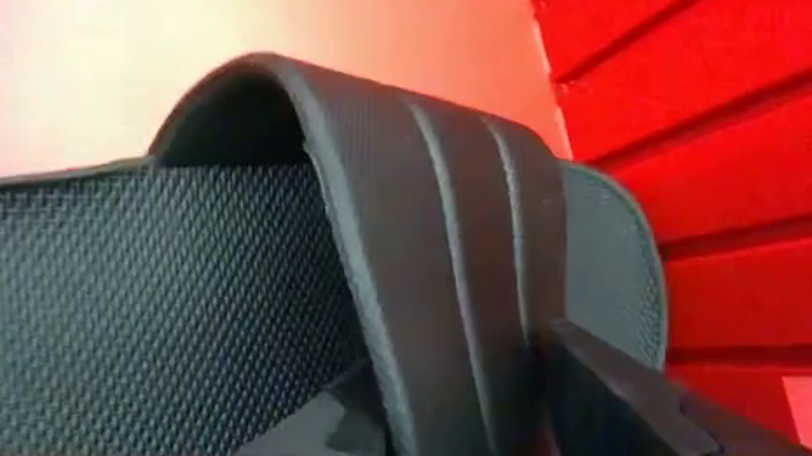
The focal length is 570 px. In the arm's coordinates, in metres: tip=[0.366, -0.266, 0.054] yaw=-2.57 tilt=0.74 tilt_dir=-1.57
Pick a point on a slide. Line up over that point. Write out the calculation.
Slide: pixel (428, 278)
Going straight down, the gripper lands at: (485, 340)
Error right in the image ≈ -0.024 m
Error up in the image ≈ 0.006 m
Image right, in the arm's axes = (cos(yaw), sin(yaw)) = (cos(-2.57), sin(-2.57)) = (-0.841, -0.541)
Image up, in the arm's axes = (-sin(yaw), cos(yaw)) = (0.541, -0.841)
Move = error right × image right + error up × image up = -0.024 × (-0.841, -0.541) + 0.006 × (0.541, -0.841) = (0.023, 0.008) m
Goal = tip + move = (0.366, -0.266) + (0.023, 0.008) = (0.389, -0.258) m
Length of the move = √(0.023² + 0.008²) = 0.024 m
Lined up to begin with (within 0.02 m)? 0.024 ≥ 0.02, so no
